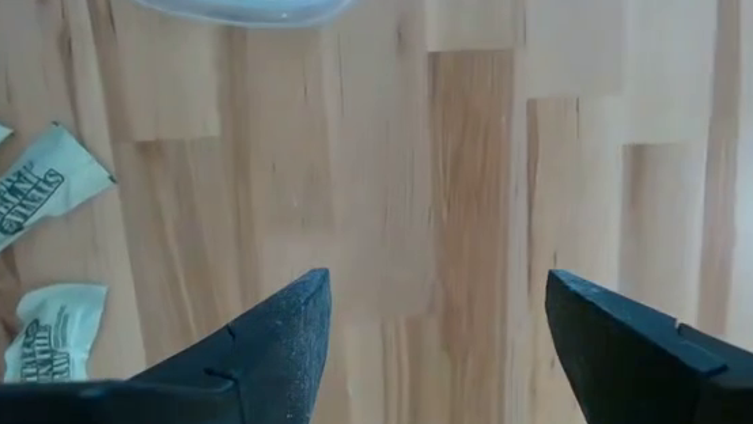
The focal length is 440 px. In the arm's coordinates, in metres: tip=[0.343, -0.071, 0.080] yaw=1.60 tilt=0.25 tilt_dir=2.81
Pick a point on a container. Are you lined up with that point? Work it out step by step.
Container: pixel (301, 11)
Where the gripper would land: (406, 228)
Offset right in the picture ≈ -0.044 m
Offset up in the picture ≈ 0.089 m
Picture right, in the arm's axes = (cos(yaw), sin(yaw)) = (cos(1.60), sin(1.60)) = (-0.029, 1.000)
Picture up, in the arm's axes = (-sin(yaw), cos(yaw)) = (-1.000, -0.029)
Move = offset right × picture right + offset up × picture up = -0.044 × (-0.029, 1.000) + 0.089 × (-1.000, -0.029) = (-0.088, -0.047) m
New position = tip + move = (0.343, -0.071) + (-0.088, -0.047) = (0.255, -0.118) m
Distance to move = √((-0.088)² + (-0.047)²) = 0.100 m
Lined up (within 0.02 m)? 0.100 ≥ 0.02, so no
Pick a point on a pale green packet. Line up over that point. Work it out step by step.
Pale green packet: pixel (56, 177)
Where the gripper would land: (406, 228)
Offset right in the picture ≈ -0.140 m
Offset up in the picture ≈ 0.023 m
Picture right, in the arm's axes = (cos(yaw), sin(yaw)) = (cos(1.60), sin(1.60)) = (-0.029, 1.000)
Picture up, in the arm's axes = (-sin(yaw), cos(yaw)) = (-1.000, -0.029)
Move = offset right × picture right + offset up × picture up = -0.140 × (-0.029, 1.000) + 0.023 × (-1.000, -0.029) = (-0.019, -0.141) m
New position = tip + move = (0.343, -0.071) + (-0.019, -0.141) = (0.324, -0.212) m
Distance to move = √((-0.019)² + (-0.141)²) = 0.142 m
Lined up before the move (within 0.02 m)? 0.142 ≥ 0.02, so no
